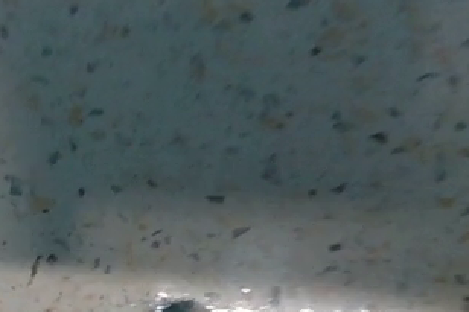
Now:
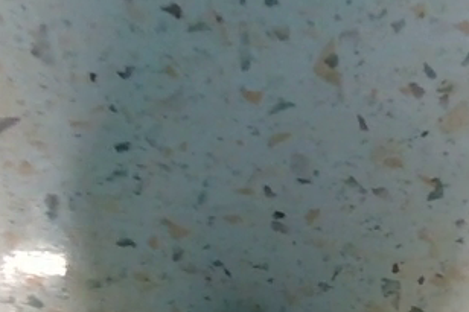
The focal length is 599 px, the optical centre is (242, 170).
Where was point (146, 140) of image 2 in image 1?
[355, 241]
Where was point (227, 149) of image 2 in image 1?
[424, 246]
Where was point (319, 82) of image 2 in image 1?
out of view
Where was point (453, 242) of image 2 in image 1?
out of view
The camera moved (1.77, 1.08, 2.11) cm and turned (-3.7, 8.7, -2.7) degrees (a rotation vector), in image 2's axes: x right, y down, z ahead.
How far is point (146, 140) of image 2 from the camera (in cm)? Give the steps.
Match in image 1: (355, 241)
Lens distortion: small
Without the rotation = (355, 241) rotated by (3.7, -8.7, 2.7) degrees = (260, 204)
Disparity in x = 260 - 146 = 114 px
Pixels from centre = 260 - 242 = 18 px
Depth = (focal length × move right - pixels from centre × move ahead) / disparity = (599 × 1.77 - 18 × 2.11) / 114 = (1060.23 - 37.98) / 114 = 1022.25 / 114 = 9.0 cm
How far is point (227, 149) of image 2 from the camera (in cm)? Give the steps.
Match in image 1: (424, 246)
Lens distortion: small
Without the rotation = (424, 246) rotated by (3.7, -8.7, 2.7) degrees = (325, 211)
Disparity in x = 325 - 227 = 98 px
Pixels from centre = 325 - 242 = 83 px
Depth = (focal length × move right - pixels from centre × move ahead) / disparity = (599 × 1.77 - 83 × 2.11) / 98 = (1060.23 - 175.13) / 98 = 885.1 / 98 = 9.0 cm
